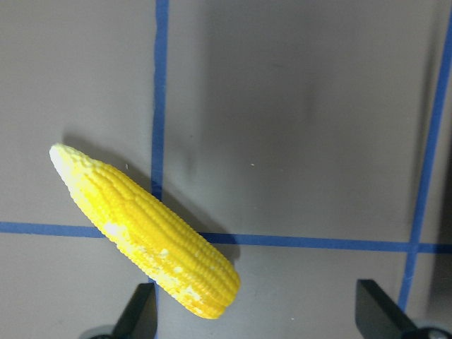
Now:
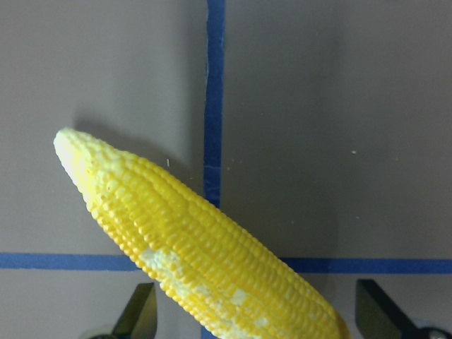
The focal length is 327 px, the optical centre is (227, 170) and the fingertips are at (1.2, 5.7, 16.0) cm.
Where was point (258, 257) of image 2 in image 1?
[180, 230]
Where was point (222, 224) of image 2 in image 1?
[158, 209]
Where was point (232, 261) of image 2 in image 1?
[161, 232]
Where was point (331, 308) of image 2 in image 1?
[228, 265]
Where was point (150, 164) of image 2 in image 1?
[112, 169]
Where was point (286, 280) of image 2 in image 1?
[197, 246]
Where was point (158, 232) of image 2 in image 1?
[114, 212]
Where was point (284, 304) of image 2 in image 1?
[194, 260]
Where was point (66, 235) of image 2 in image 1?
[56, 212]
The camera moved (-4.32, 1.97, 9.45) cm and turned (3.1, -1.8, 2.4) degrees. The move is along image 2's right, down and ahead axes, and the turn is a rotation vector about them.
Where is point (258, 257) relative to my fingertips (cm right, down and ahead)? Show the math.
In image 1: (180, 230)
Lens distortion: small
Corrected for the turn = (180, 230) rotated by (-3.1, 1.8, -2.4) degrees = (193, 250)
Parallax in x = 193 - 258 = -65 px
Pixels from centre = 193 - 227 = -34 px
Depth = (focal length * move right - pixels from centre * move ahead) / parallax = (327 * (-4.32) - (-34) * 9.45) / (-65) = (-1412.64 - (-321.3)) / (-65) = -1091.34 / (-65) = 16.8 cm
Right of the camera = (x - centre x) * depth / focal length = (258 - 227) * 16.8 / 327 = 1.6 cm
Down from the camera = (y - centre y) * depth / focal length = (257 - 170) * 16.8 / 327 = 4.5 cm
From the fingertips = (right, down, depth) - fingertips = (1.6, 4.5, 16.8) - (1.2, 5.7, 16.0) = (0.4, -1.2, 0.8) cm
Would the fingertips close on that exact spot? maybe
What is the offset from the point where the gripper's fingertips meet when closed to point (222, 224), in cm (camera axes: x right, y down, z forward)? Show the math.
In image 1: (158, 209)
Lens distortion: small
Corrected for the turn = (158, 209) rotated by (-3.1, 1.8, -2.4) degrees = (170, 229)
Parallax in x = 170 - 222 = -52 px
Pixels from centre = 170 - 227 = -57 px
Depth = (focal length * move right - pixels from centre * move ahead) / parallax = (327 * (-4.32) - (-57) * 9.45) / (-52) = (-1412.64 - (-538.65)) / (-52) = -873.99 / (-52) = 16.8 cm
Right of the camera = (x - centre x) * depth / focal length = (222 - 227) * 16.8 / 327 = -0.3 cm
Down from the camera = (y - centre y) * depth / focal length = (224 - 170) * 16.8 / 327 = 2.8 cm
From the fingertips = (right, down, depth) - fingertips = (-0.3, 2.8, 16.8) - (1.2, 5.7, 16.0) = (-1.5, -2.9, 0.8) cm
Would the fingertips close on that exact spot? no
